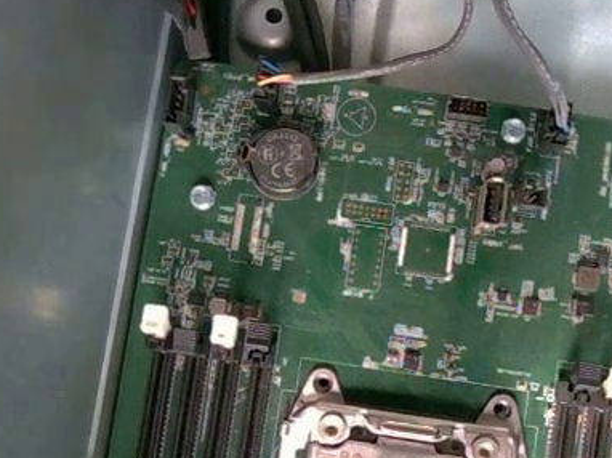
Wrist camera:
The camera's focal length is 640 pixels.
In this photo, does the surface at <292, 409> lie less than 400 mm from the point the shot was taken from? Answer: yes
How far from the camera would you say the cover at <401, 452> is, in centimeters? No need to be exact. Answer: 18 cm
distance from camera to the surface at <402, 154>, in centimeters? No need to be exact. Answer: 20 cm
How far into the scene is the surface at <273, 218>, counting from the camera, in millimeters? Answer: 203 mm
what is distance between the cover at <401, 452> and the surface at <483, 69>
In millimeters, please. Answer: 132 mm
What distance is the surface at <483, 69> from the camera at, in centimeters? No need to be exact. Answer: 22 cm
